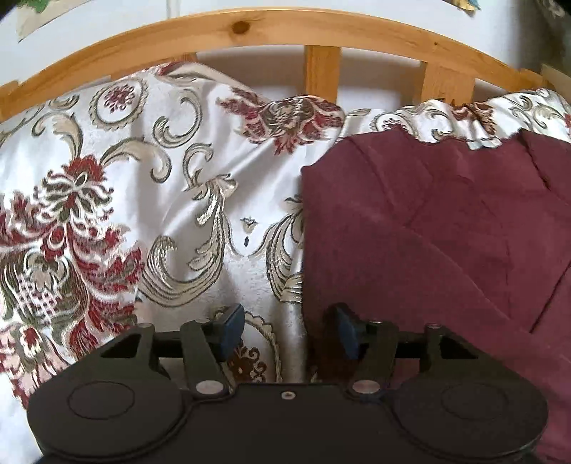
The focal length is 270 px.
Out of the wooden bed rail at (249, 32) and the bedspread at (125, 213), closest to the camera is the bedspread.
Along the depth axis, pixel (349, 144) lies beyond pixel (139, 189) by 0.055 meters.
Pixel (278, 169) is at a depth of 0.232 meters.
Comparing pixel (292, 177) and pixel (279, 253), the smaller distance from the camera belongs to pixel (279, 253).
